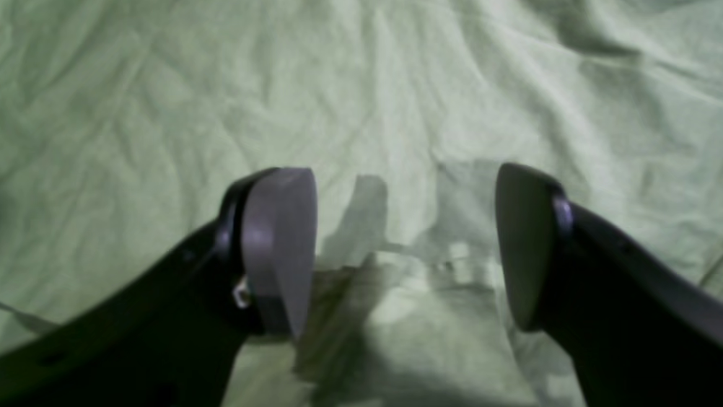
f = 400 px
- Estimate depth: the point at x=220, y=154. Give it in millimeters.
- Around 197mm
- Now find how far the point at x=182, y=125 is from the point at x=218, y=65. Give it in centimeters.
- Around 3.4cm
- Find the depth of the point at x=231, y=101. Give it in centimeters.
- Around 20.0cm
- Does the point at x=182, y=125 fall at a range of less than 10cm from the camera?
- No
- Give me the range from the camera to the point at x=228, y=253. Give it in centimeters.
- Around 8.2cm
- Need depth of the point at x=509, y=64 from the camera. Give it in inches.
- Around 8.0in
